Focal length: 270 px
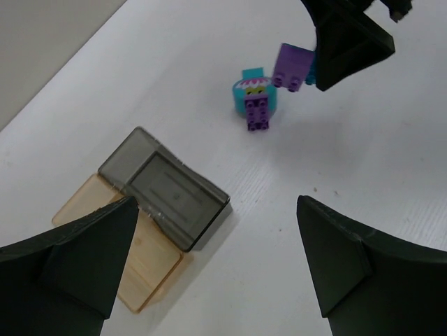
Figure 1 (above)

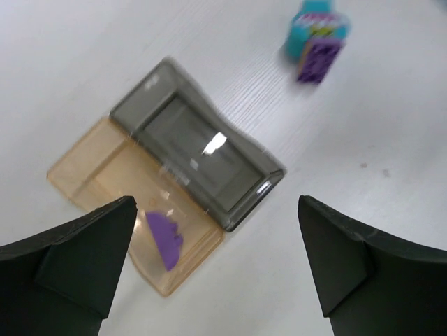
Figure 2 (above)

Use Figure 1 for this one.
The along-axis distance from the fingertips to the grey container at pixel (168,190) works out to 14 centimeters.
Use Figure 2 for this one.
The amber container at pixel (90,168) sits 21 centimeters from the gripper's fingertips.
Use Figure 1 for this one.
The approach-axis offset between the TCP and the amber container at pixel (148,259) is 6 centimeters.
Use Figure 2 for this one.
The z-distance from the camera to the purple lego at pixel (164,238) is 27 centimeters.
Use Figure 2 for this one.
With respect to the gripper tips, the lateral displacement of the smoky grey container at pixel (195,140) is 3 centimeters to the left.
